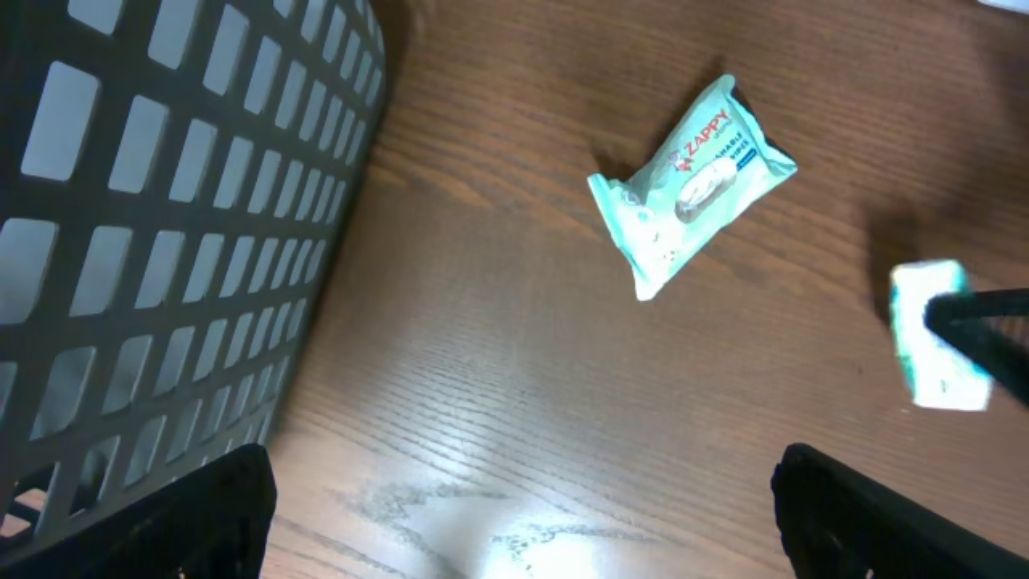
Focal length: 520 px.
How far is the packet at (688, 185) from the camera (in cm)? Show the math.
Actual size ≈ 10.5 cm
Opposite edges: (614, 242), (761, 130)
Size in pixels = √((761 − 614)² + (242 − 130)²) = 185 px
Depth = focal length × actual size / size in pixels = 520 × 10.5 / 185 = 29.5 cm
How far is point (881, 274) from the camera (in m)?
0.33
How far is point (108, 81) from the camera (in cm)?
12.6
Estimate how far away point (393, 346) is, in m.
0.35
